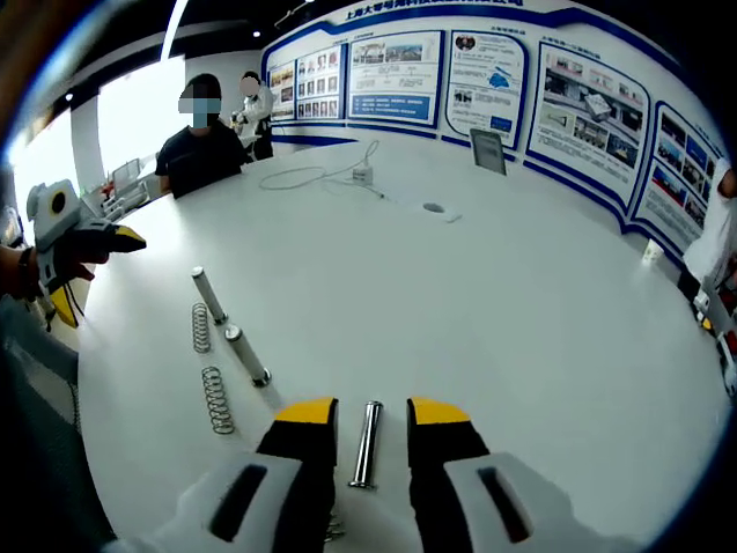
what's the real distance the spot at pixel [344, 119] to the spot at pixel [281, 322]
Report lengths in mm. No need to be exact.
2986
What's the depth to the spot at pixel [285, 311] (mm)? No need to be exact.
210
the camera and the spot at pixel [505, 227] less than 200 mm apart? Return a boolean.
false
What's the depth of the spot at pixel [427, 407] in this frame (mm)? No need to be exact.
92
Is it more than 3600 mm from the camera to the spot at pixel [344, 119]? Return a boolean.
false
